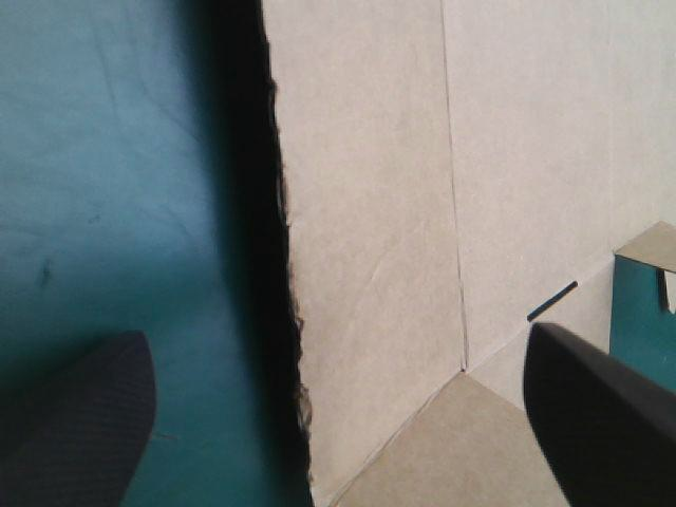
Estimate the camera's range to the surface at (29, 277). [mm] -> 110 mm.
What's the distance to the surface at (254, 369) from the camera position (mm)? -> 157 mm.
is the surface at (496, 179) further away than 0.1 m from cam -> Yes.
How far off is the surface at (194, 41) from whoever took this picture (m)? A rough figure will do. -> 0.13 m.
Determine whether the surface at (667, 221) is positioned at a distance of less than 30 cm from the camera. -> No.
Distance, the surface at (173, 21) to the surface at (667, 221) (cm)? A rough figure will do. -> 47 cm.
